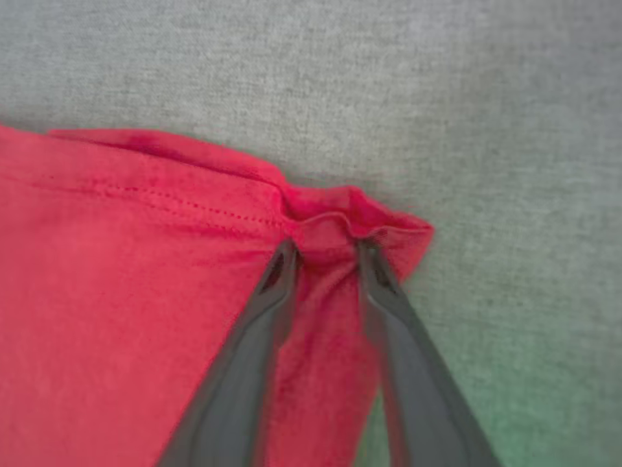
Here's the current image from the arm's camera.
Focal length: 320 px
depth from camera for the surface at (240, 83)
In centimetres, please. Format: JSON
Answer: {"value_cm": 11.8}
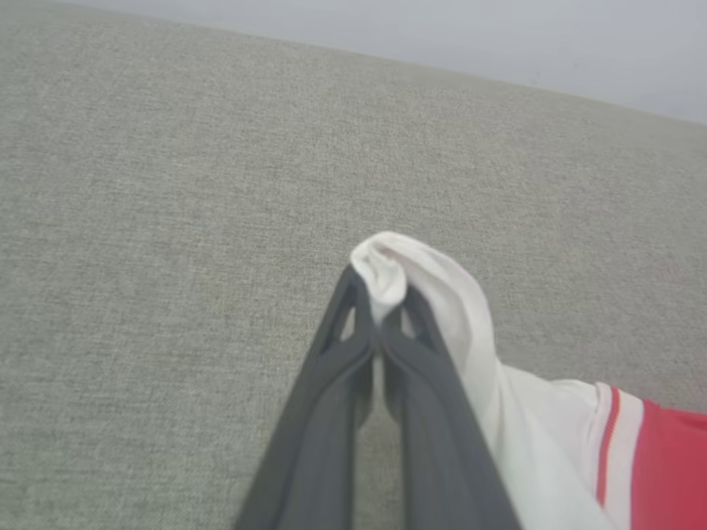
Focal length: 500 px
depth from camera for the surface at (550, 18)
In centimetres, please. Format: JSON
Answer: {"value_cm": 50.4}
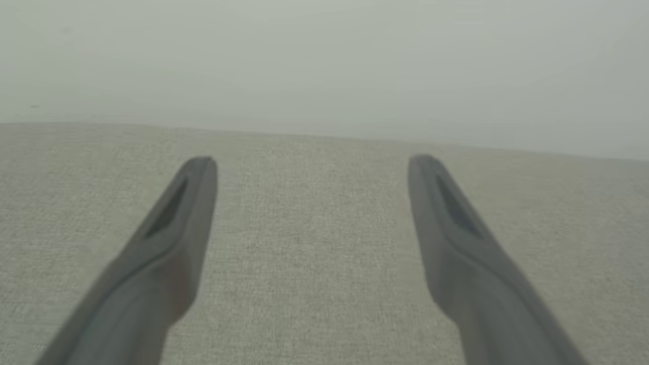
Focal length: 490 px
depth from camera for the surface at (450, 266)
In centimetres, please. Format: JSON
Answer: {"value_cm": 8.1}
